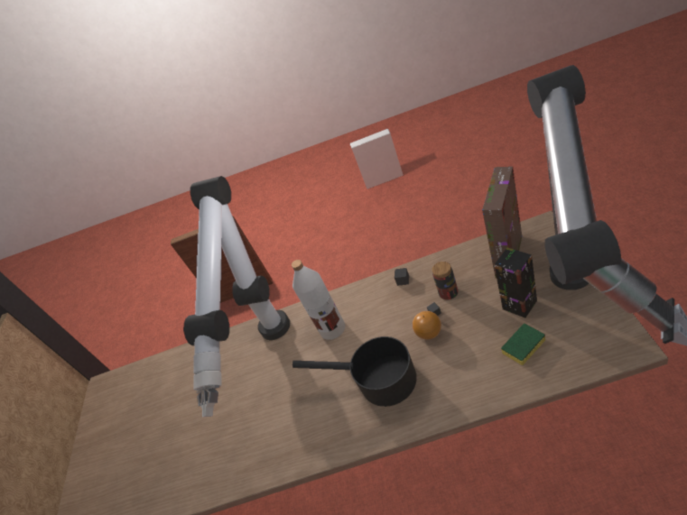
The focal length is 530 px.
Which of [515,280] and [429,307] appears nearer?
[515,280]

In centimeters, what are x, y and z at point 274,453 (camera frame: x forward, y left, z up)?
(146.5, 19.0, -54.2)

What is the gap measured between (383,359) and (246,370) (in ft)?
1.501

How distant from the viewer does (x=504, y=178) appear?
1517 mm

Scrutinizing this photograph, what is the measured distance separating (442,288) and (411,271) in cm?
19.6

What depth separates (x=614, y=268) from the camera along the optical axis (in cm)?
90.6

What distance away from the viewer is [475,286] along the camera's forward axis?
164.7 centimetres

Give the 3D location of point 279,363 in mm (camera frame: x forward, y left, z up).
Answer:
(1683, 204, -339)

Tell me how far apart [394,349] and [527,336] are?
369mm

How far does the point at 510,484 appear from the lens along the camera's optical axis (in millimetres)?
2015

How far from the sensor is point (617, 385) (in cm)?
214.6

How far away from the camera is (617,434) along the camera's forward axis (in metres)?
2.018

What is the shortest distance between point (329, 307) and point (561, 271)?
0.808 m

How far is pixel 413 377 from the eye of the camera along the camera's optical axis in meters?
1.455

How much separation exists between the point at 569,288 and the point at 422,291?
43.3 centimetres

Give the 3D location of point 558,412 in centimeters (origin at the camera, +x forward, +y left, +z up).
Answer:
(214.8, -87.1, -63.0)

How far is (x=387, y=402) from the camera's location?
4.719 ft

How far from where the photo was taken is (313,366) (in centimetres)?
149.2

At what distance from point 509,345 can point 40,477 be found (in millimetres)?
1398

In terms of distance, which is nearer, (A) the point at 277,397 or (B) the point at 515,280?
(B) the point at 515,280
